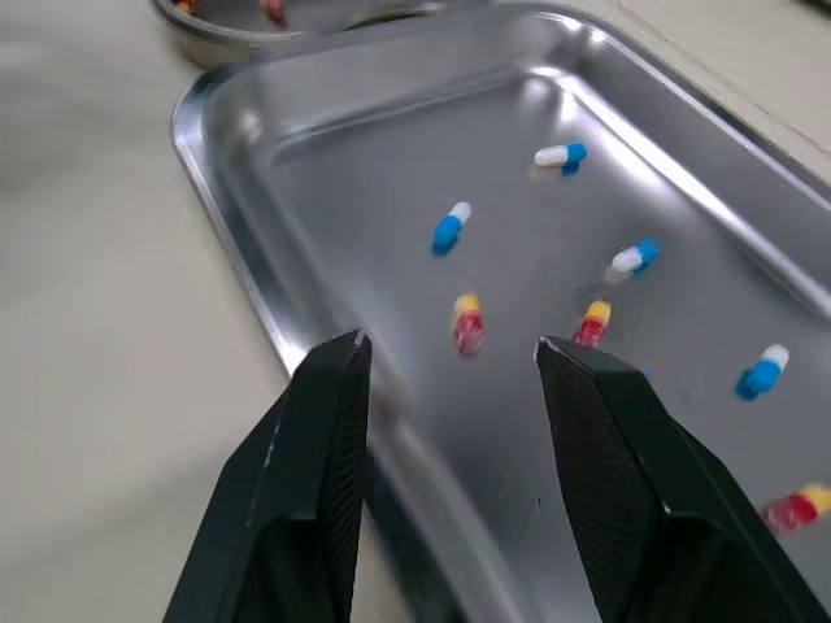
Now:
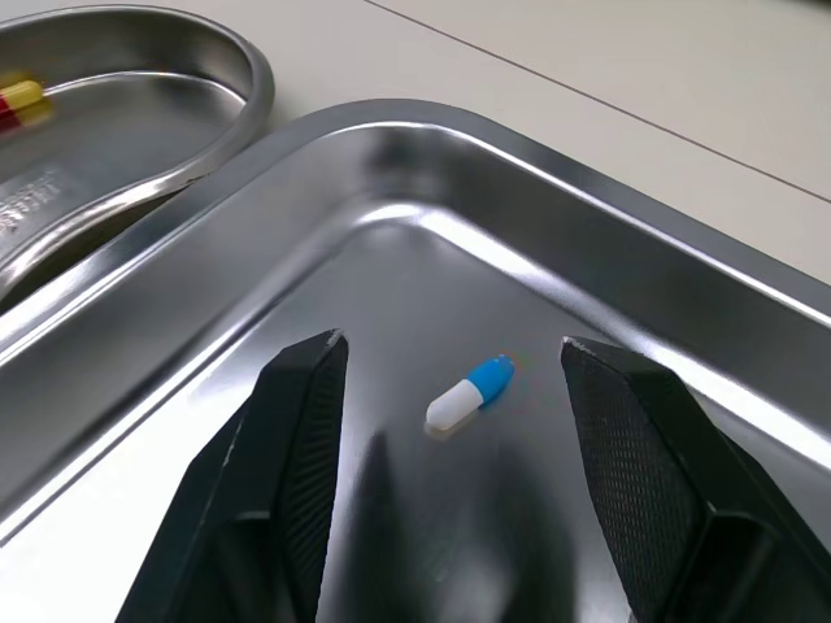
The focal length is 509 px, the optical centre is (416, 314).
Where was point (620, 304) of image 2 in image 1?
[674, 143]
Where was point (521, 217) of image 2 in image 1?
[632, 81]
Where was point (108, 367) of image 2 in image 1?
[386, 69]
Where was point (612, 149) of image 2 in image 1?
[711, 84]
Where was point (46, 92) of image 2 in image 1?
out of view
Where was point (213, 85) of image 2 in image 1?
out of view
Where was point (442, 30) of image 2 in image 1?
out of view
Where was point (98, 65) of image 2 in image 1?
out of view
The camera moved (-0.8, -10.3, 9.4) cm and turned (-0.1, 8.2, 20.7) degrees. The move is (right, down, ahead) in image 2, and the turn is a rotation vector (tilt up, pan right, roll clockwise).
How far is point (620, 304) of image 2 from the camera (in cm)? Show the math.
Match in image 1: (674, 143)
Lens distortion: small
Without the rotation = (674, 143) rotated by (0.1, -8.2, -20.7) degrees = (518, 87)
Parallax in y = 87 - 304 = -217 px
Pixels from centre = 87 - 314 = -227 px
Depth = (focal length * move down - pixels from centre * move ahead) / parallax = (509 * (-10.3) - (-227) * 9.4) / (-217) = (-5242.7 - (-2133.8)) / (-217) = -3108.9 / (-217) = 14.3 cm
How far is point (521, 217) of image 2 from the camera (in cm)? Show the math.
Match in image 1: (632, 81)
Lens distortion: small
Without the rotation = (632, 81) rotated by (0.1, -8.2, -20.7) degrees = (461, 42)
Parallax in y = 42 - 217 = -175 px
Pixels from centre = 42 - 314 = -272 px
Depth = (focal length * move down - pixels from centre * move ahead) / parallax = (509 * (-10.3) - (-272) * 9.4) / (-175) = (-5242.7 - (-2556.8)) / (-175) = -2685.9 / (-175) = 15.3 cm
